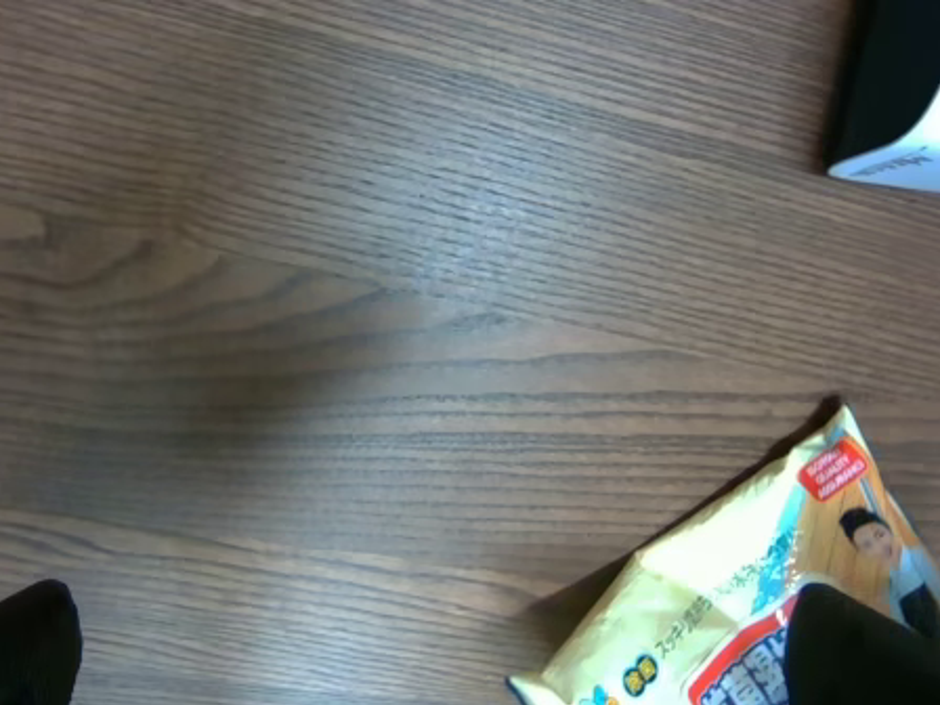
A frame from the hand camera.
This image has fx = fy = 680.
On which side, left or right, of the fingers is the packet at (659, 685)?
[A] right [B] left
A
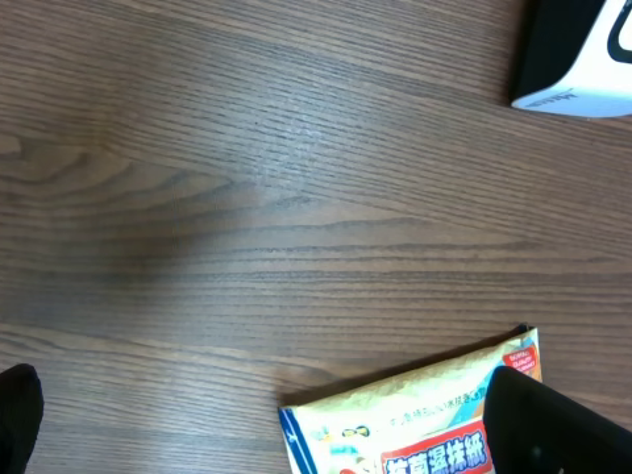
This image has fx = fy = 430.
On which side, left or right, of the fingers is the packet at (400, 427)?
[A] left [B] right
B
